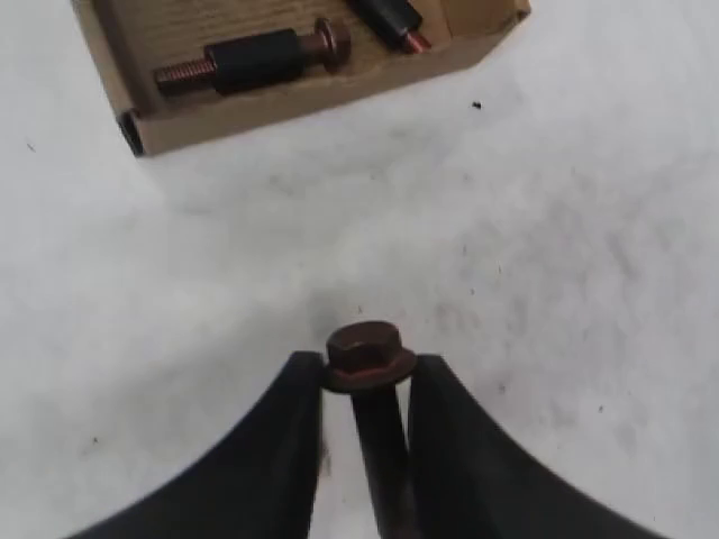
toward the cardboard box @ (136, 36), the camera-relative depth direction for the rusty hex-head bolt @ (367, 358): farther
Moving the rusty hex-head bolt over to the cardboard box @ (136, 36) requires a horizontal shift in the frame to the left.
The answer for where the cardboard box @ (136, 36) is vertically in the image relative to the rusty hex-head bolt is up.
